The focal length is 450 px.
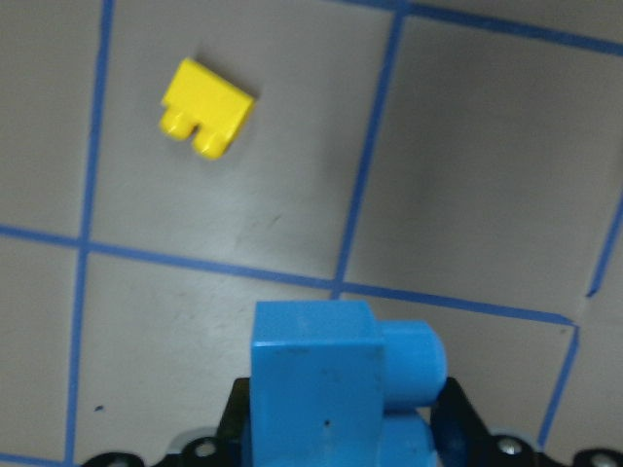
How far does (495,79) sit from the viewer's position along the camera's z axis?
38.3 cm

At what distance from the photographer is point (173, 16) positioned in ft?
1.220

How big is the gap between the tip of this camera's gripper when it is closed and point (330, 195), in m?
0.262

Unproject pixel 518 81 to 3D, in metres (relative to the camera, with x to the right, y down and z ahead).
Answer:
(0.174, -0.131, 0.383)

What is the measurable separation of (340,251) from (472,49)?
0.206m

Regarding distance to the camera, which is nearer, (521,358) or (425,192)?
(425,192)

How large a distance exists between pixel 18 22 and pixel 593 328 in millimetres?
583

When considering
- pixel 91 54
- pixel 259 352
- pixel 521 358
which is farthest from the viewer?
pixel 521 358

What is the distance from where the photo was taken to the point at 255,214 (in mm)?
409

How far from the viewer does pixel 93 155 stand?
1.304ft

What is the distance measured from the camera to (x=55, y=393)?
17.69 inches

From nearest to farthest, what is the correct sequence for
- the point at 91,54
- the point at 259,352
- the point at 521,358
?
the point at 259,352, the point at 91,54, the point at 521,358

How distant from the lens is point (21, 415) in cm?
45.5

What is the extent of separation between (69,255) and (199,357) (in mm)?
154

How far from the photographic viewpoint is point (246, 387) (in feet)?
0.475

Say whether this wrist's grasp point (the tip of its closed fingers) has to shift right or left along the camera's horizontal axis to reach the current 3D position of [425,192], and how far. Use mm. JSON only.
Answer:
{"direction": "right", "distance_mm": 88}

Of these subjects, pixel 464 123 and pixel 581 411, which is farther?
pixel 581 411

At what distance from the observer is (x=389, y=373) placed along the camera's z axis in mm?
131

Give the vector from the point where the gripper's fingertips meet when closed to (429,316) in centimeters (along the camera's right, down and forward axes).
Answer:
(9.8, 2.0, 27.1)

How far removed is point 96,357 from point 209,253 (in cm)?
15.6

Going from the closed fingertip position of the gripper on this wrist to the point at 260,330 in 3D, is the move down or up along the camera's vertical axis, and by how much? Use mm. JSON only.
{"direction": "up", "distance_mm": 31}

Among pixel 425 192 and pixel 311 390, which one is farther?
pixel 425 192

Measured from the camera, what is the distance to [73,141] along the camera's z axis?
395mm

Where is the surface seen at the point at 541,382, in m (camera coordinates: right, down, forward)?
(0.226, 0.146, 0.447)

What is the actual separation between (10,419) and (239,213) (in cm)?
32.2

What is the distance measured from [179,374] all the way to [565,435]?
395 millimetres

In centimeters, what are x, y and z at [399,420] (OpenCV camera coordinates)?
(2.7, 5.8, 14.0)
